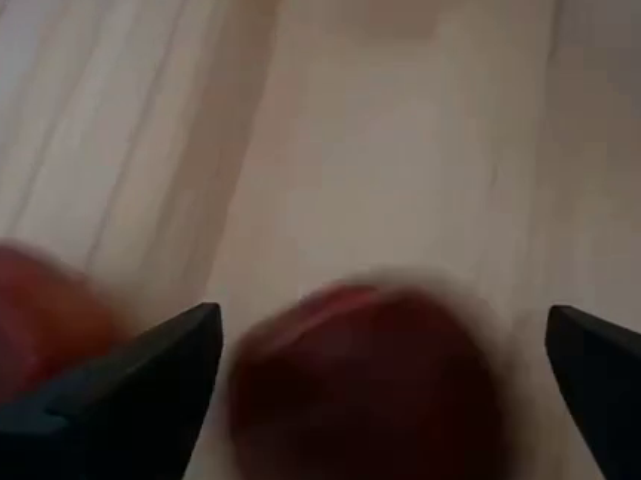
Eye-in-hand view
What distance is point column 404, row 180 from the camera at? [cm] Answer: Around 18.4 cm
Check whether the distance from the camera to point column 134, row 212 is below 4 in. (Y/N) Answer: N
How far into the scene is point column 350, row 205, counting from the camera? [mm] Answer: Around 186 mm
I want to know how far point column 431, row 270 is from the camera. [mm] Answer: Around 172 mm
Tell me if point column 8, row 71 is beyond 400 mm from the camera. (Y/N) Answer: N
